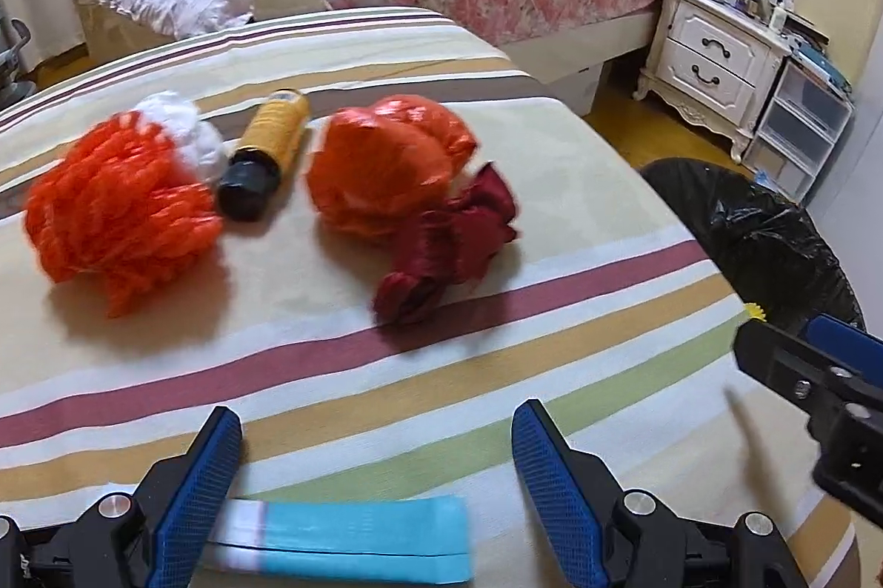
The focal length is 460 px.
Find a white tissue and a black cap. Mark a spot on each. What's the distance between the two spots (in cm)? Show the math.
White tissue: at (198, 142), depth ≈ 15.0 cm
Black cap: at (248, 186), depth ≈ 15.6 cm
Difference in the image plane ≈ 2.5 cm
Depth difference = 15.6 - 15.0 = 0.6 cm
Total distance = sqrt(difference in the image plane^2 + depth difference^2) = sqrt(2.5^2 + 0.6^2) = 2.6 cm
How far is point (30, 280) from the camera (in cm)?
15.1
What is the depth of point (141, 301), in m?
0.14
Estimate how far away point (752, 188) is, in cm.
31.6
